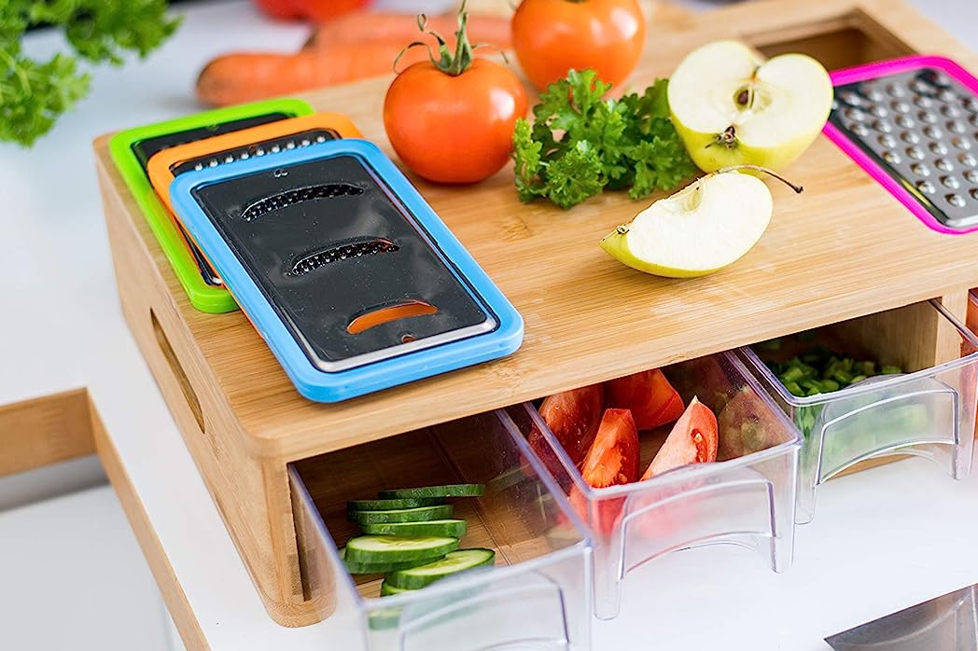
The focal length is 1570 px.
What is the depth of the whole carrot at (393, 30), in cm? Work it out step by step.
Endpoints: (314, 30), (509, 27)
Actual size ≈ 17.6 cm
Size in the image = √((509 − 314)² + (30 − 27)²) = 195 px
Depth = focal length × actual size / size in the image = 1570 × 17.6 / 195 = 141.7 cm
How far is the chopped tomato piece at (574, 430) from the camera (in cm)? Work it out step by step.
Endpoints: (577, 388), (577, 466)
Actual size ≈ 4.6 cm
Size in the image = 466 − 388 = 78 px
Depth = focal length × actual size / size in the image = 1570 × 4.6 / 78 = 92.6 cm
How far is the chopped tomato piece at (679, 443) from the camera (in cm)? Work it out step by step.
Endpoints: (697, 397), (645, 480)
Actual size ≈ 5.6 cm
Size in the image = √((697 − 645)² + (480 − 397)²) = 98 px
Depth = focal length × actual size / size in the image = 1570 × 5.6 / 98 = 89.7 cm
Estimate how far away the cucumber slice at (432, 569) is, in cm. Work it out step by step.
Endpoints: (382, 588), (493, 551)
Actual size ≈ 6.2 cm
Size in the image = √((493 − 382)² + (588 − 551)²) = 117 px
Depth = focal length × actual size / size in the image = 1570 × 6.2 / 117 = 83.2 cm
